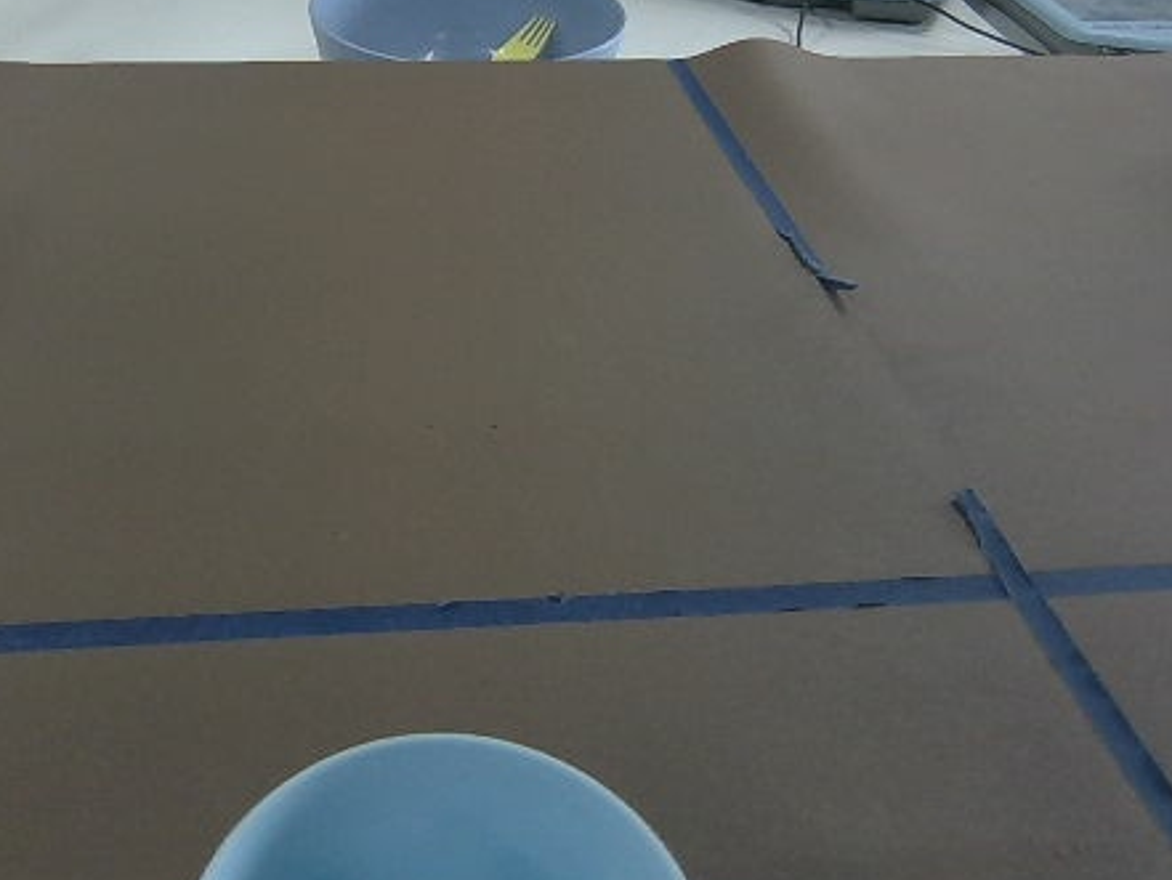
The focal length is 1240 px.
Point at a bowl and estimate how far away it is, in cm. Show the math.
Pixel: (434, 9)
Endpoints: (309, 9), (623, 9)
Apparent size = 623 - 309 = 314 px
Real size ≈ 19.7 cm
Depth = focal length * real size / apparent size = 1240 * 19.7 / 314 = 77.8 cm
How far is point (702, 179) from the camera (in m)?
0.566
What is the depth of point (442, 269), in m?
0.492
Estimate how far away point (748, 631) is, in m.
0.339
